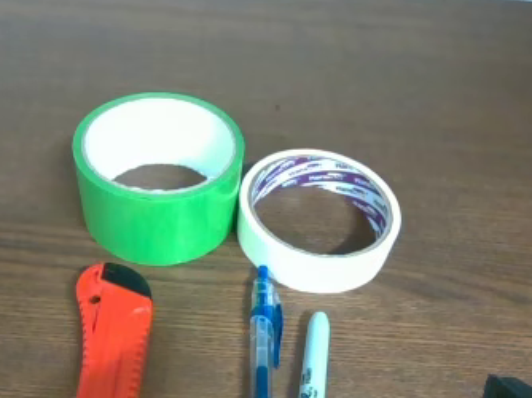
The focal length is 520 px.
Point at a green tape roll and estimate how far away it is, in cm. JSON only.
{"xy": [158, 226], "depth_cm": 25.7}
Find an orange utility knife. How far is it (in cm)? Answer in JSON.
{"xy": [112, 290], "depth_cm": 24.8}
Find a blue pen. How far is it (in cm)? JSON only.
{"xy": [265, 317], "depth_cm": 25.4}
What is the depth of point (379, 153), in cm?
36.5
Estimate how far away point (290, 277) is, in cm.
27.1
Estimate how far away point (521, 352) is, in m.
0.262
